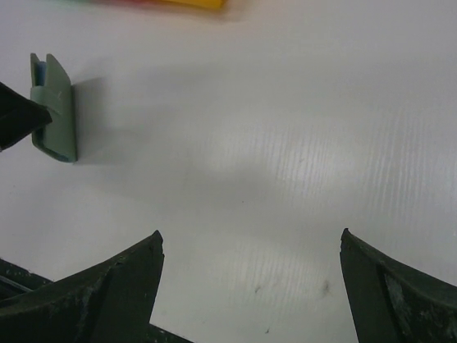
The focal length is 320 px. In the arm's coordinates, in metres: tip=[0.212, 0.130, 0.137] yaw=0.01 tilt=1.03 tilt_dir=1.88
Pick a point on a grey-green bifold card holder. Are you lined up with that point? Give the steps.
Grey-green bifold card holder: at (51, 90)
Spot straight below the gripper: (325, 235)
Offset right in the picture ≈ -0.287 m
Offset up in the picture ≈ 0.159 m
Picture right, in the arm's axes = (cos(yaw), sin(yaw)) = (cos(0.01), sin(0.01)) = (1.000, 0.010)
Picture up, in the arm's axes = (-sin(yaw), cos(yaw)) = (-0.010, 1.000)
Move = offset right * picture right + offset up * picture up = -0.287 * (1.000, 0.010) + 0.159 * (-0.010, 1.000) = (-0.289, 0.156) m
New position = tip + move = (0.212, 0.130) + (-0.289, 0.156) = (-0.077, 0.286) m
Length of the move = sqrt((-0.289)^2 + 0.156^2) = 0.328 m
Lined up (within 0.02 m)? 0.328 >= 0.02, so no
